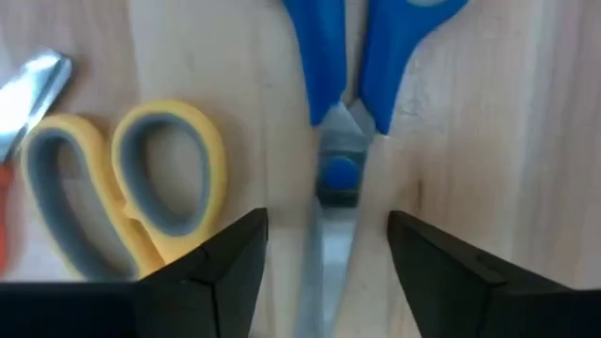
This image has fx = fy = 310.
Reading this image like a line of English text, which would you reach first, the blue scissors at (401, 19) or the yellow-handled scissors at (157, 242)? the yellow-handled scissors
To protect a centred gripper from the blue scissors at (401, 19), on which side should a bumper pad go, right or left? right
